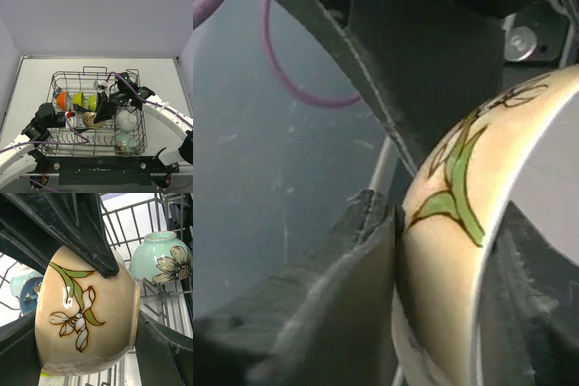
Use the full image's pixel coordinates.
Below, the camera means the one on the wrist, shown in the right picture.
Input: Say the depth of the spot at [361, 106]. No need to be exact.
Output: 54 cm.
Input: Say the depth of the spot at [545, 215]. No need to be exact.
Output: 16 cm.
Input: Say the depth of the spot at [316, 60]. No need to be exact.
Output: 60 cm.
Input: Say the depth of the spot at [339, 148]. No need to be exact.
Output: 54 cm.
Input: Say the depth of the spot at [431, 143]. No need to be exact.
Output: 18 cm.
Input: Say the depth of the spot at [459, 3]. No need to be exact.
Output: 19 cm.
